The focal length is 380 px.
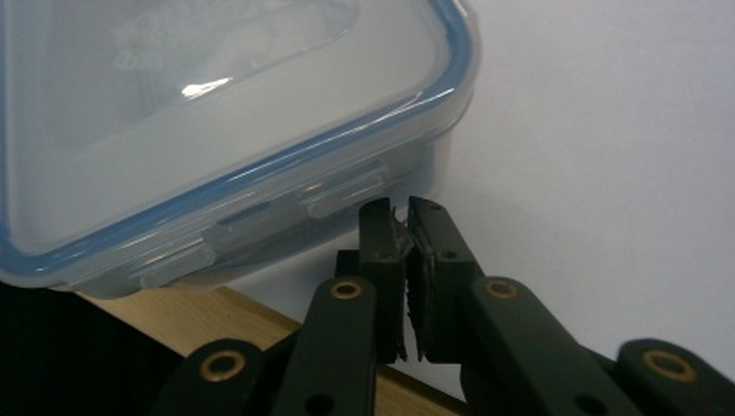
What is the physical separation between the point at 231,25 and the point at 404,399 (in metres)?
0.193

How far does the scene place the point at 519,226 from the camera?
0.478 feet

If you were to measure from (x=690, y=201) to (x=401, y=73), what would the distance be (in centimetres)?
12.3

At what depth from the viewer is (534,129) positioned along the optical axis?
0.511 ft

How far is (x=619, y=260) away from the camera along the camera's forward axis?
0.135 metres

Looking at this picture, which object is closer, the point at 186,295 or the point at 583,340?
the point at 583,340

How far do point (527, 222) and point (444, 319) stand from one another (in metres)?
0.085

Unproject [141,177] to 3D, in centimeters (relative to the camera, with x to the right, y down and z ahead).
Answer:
(-10.5, -1.4, 17.4)

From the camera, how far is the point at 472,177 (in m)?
0.155

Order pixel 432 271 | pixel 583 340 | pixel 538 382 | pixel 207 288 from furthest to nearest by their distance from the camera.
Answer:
pixel 207 288 > pixel 583 340 > pixel 432 271 > pixel 538 382

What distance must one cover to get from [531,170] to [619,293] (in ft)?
0.179

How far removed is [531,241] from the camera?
0.142 m

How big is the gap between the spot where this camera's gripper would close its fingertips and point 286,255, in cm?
5.9

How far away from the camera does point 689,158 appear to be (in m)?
0.142

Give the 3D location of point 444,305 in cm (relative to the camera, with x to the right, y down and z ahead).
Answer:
(1.6, 2.0, 7.6)

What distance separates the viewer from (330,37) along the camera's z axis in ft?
0.600

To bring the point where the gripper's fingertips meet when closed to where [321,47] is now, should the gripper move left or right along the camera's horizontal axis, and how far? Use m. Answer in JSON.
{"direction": "left", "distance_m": 0.031}

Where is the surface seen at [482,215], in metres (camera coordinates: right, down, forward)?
(0.045, 0.003, 0.146)

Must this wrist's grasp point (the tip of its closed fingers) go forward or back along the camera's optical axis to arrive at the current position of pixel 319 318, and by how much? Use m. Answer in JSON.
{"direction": "back", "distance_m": 0.049}

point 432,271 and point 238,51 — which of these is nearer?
point 432,271

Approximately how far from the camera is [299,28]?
18.8cm

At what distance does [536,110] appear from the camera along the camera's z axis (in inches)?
6.24

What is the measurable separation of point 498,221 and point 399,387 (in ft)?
0.235

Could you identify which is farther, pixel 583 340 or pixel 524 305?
pixel 583 340

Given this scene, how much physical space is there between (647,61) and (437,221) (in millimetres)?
139

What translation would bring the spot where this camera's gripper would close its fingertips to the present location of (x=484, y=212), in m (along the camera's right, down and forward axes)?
(0.037, -0.005, 0.034)

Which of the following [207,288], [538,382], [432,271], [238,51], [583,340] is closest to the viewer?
[538,382]
